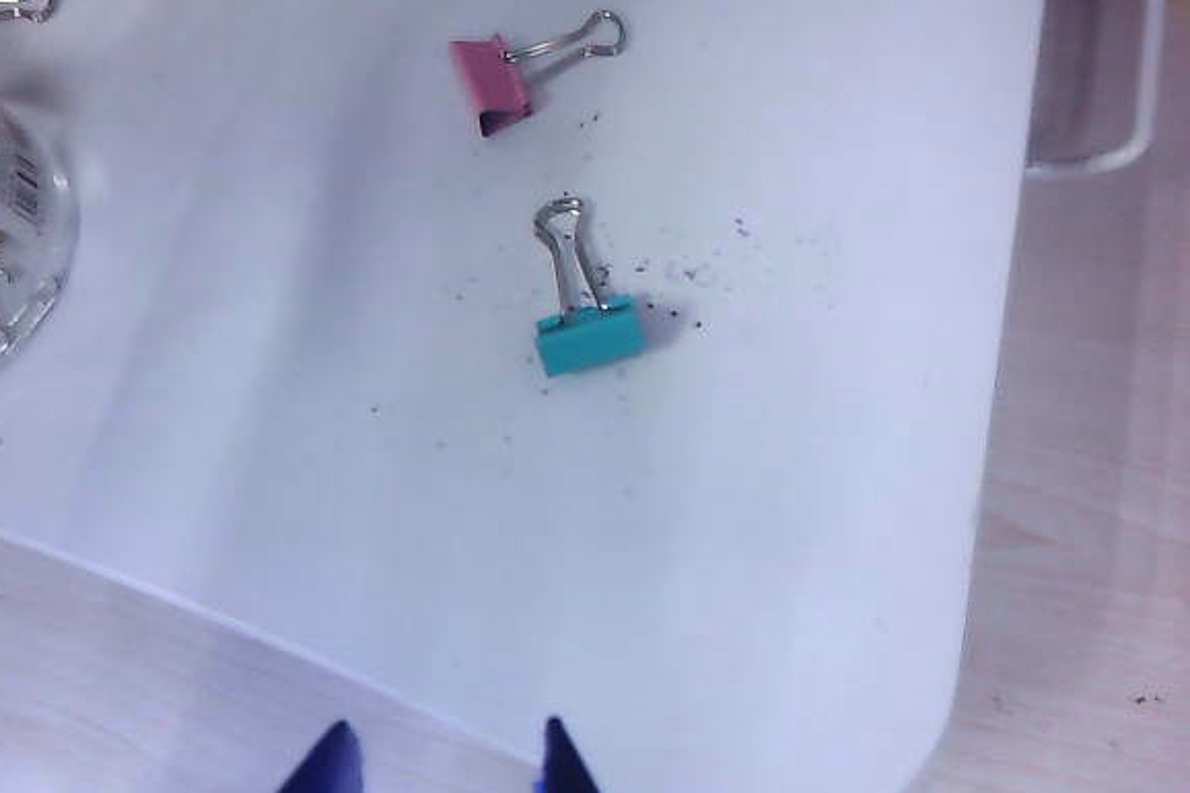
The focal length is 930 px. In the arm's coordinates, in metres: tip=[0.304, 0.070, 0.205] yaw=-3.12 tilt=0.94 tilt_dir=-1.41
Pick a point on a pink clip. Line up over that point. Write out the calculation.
Pink clip: pixel (486, 66)
Spot straight below the gripper: (616, 736)
Gap right in the image ≈ -0.032 m
Gap up in the image ≈ 0.174 m
Image right, in the arm's axes = (cos(yaw), sin(yaw)) = (cos(-3.12), sin(-3.12)) = (-1.000, -0.022)
Image up, in the arm's axes = (-sin(yaw), cos(yaw)) = (0.022, -1.000)
Move = gap right * image right + gap up * image up = -0.032 * (-1.000, -0.022) + 0.174 * (0.022, -1.000) = (0.036, -0.173) m
Goal = tip + move = (0.304, 0.070) + (0.036, -0.173) = (0.340, -0.103) m
Distance to move = sqrt(0.036^2 + (-0.173)^2) = 0.177 m
Lined up already (within 0.02 m)? 0.177 >= 0.02, so no
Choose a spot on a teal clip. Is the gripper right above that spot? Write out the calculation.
Teal clip: pixel (593, 334)
Spot straight below the gripper: (616, 736)
Gap right in the image ≈ -0.002 m
Gap up in the image ≈ 0.091 m
Image right, in the arm's axes = (cos(yaw), sin(yaw)) = (cos(-3.12), sin(-3.12)) = (-1.000, -0.022)
Image up, in the arm's axes = (-sin(yaw), cos(yaw)) = (0.022, -1.000)
Move = gap right * image right + gap up * image up = -0.002 * (-1.000, -0.022) + 0.091 * (0.022, -1.000) = (0.004, -0.091) m
Goal = tip + move = (0.304, 0.070) + (0.004, -0.091) = (0.308, -0.021) m
Distance to move = sqrt(0.004^2 + (-0.091)^2) = 0.091 m
Lined up (within 0.02 m)? 0.091 >= 0.02, so no
